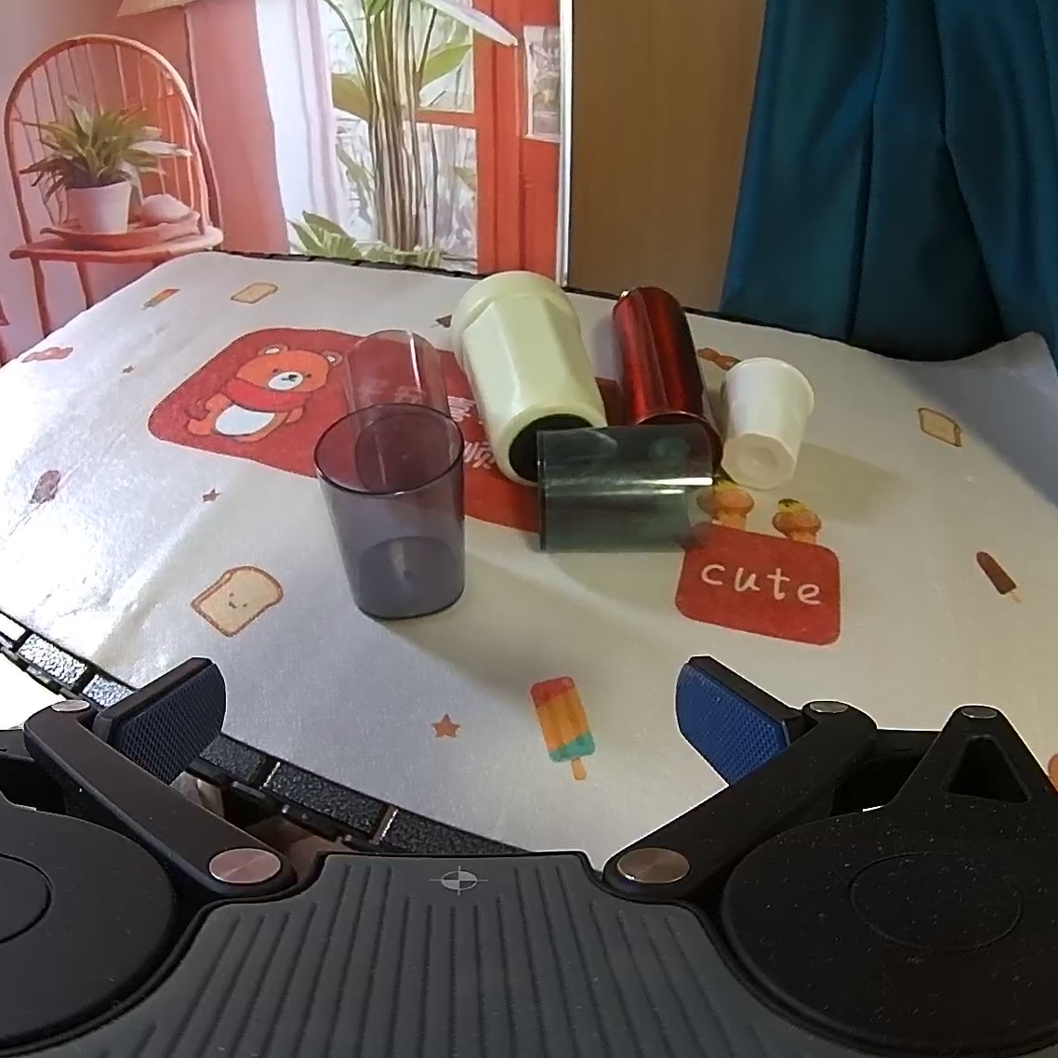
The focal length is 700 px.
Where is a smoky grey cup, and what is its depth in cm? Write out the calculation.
Location: (392, 518)
Edge pixels: (331, 520), (463, 502)
Size in the image = sqrt((463 - 331)^2 + (520 - 502)^2) = 133 px
Physical size ≈ 6.5 cm
Distance = focal length * physical size / size in the image = 700 * 6.5 / 133 = 34.2 cm
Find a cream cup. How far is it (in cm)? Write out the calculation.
Location: (528, 381)
Edge pixels: (472, 395), (589, 352)
Size in the image = sqrt((589 - 472)^2 + (395 - 352)^2) = 125 px
Physical size ≈ 8.2 cm
Distance = focal length * physical size / size in the image = 700 * 8.2 / 125 = 45.9 cm
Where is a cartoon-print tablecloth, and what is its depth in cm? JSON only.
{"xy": [901, 611], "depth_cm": 36.5}
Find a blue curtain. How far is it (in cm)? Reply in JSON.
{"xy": [948, 92], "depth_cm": 36.3}
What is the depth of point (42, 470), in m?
0.501
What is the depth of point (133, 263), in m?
0.965
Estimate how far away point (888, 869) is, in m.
0.050
